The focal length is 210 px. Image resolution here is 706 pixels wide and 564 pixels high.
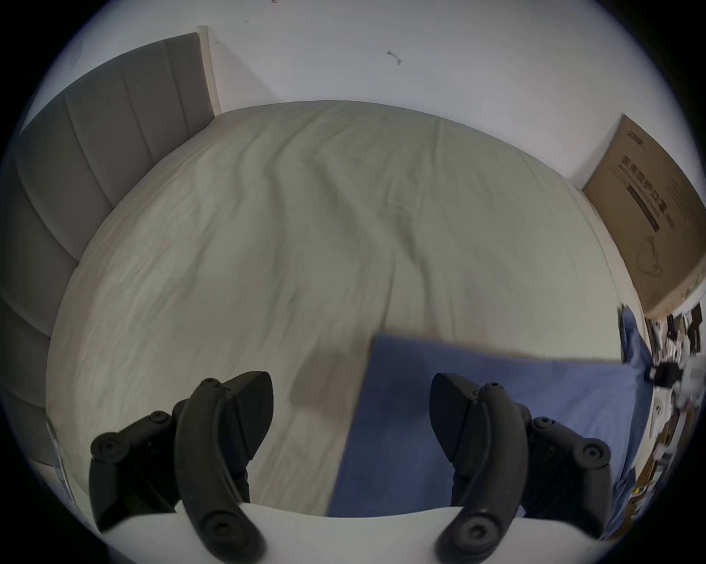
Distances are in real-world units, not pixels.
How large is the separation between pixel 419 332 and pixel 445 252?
8.3 cm

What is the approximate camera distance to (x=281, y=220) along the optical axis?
0.602ft

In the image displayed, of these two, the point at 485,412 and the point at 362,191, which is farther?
the point at 362,191

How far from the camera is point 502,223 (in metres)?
0.21

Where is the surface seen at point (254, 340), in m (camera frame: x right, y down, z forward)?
(-0.067, 0.039, 0.128)

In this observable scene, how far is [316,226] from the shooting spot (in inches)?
7.17

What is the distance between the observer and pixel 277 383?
4.57 inches

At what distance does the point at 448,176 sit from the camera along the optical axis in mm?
251

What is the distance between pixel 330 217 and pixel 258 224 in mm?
69

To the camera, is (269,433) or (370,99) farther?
(370,99)

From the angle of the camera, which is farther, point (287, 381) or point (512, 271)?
point (512, 271)

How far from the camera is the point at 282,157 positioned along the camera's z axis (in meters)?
0.25

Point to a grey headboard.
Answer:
(95, 154)

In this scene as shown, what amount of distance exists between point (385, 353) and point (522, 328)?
131 mm

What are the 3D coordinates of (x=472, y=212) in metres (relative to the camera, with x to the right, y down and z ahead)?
(0.142, -0.085, 0.215)

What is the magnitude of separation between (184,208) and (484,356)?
0.35 m

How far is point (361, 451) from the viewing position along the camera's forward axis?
0.10 metres

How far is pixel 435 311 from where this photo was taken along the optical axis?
0.15 metres
